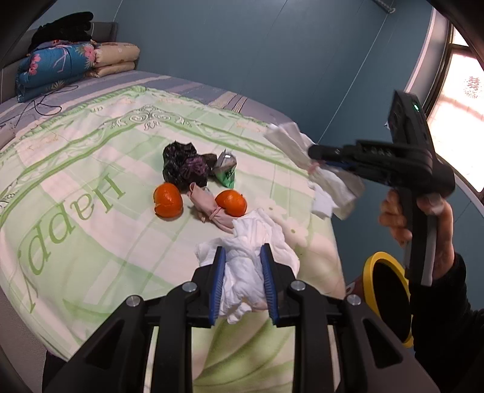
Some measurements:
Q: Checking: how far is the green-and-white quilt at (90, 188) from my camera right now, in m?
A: 0.249m
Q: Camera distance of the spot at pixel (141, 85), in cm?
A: 92.2cm
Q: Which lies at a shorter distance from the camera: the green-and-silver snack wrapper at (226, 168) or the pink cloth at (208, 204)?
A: The pink cloth
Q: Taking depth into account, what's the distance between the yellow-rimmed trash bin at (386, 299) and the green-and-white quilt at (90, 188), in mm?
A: 769mm
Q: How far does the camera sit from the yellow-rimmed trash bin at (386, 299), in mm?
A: 372mm
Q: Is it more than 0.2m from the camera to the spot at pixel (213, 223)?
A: Yes
